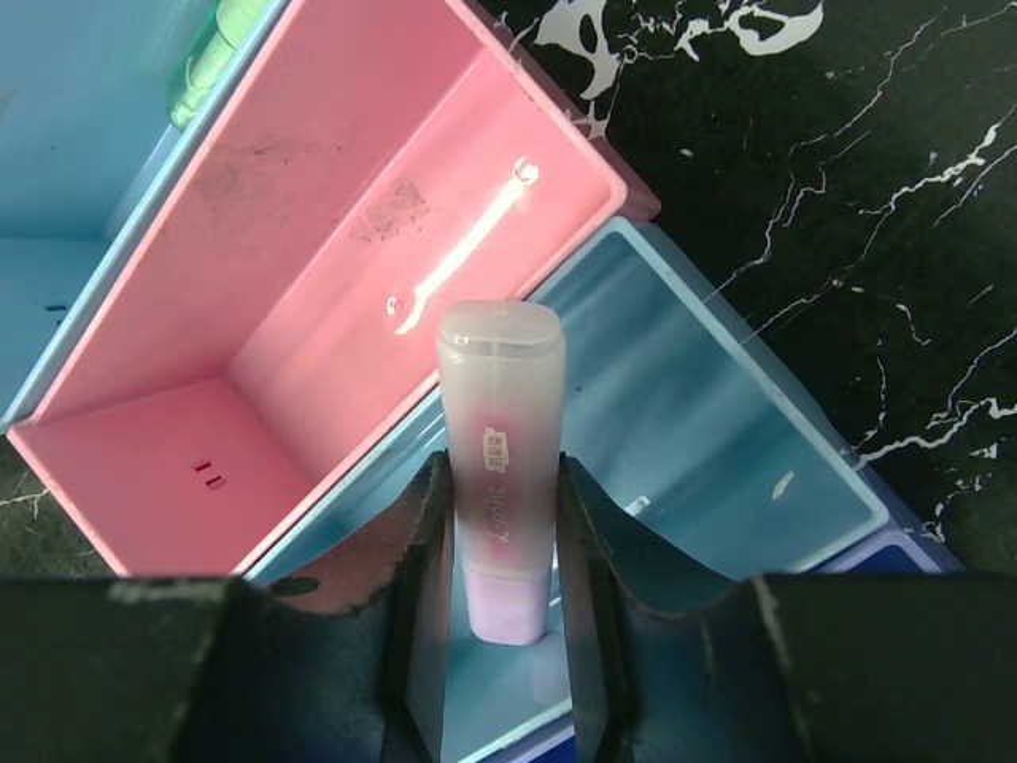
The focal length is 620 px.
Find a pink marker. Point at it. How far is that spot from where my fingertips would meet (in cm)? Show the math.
Where the fingertips would meet: at (507, 469), depth: about 14.9 cm
Pink marker: at (499, 348), depth: about 10.9 cm
Ahead = object depth - fingertip depth = 10.9 - 14.9 = -4.0 cm
Right of the fingertips: about -0.1 cm
Down from the fingertips: about -2.6 cm
Distance = sqrt(ahead^2 + right^2 + down^2) = sqrt((-4.0)^2 + (-0.1)^2 + (-2.6)^2) = 4.8 cm
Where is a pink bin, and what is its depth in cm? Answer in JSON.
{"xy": [390, 170], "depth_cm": 19.5}
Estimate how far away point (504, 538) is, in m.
0.14
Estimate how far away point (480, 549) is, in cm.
14.2
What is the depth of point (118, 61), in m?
0.19
